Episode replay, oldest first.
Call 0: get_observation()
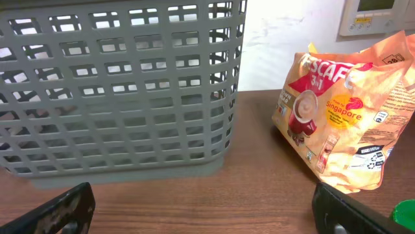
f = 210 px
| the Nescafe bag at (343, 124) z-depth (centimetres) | 25.6 |
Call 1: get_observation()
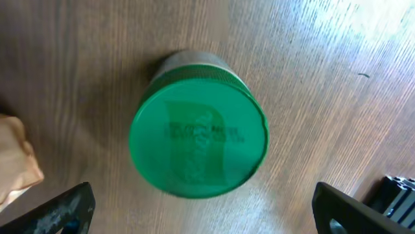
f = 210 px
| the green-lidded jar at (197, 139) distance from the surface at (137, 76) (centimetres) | 9.4 |
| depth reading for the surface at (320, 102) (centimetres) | 18.9 |
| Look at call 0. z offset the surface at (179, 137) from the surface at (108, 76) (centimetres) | 5.5 |
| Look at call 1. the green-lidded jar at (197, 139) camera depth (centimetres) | 9.7 |
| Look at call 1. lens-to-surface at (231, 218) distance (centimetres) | 24.5 |
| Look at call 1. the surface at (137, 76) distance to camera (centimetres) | 16.4 |
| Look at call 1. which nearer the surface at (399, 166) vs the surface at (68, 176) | surface at (68, 176) |
